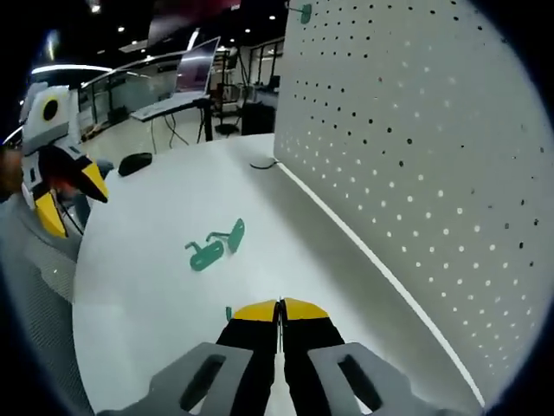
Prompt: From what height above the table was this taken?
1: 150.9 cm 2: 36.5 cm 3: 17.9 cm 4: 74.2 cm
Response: 3

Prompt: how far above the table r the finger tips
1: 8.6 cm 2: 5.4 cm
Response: 2

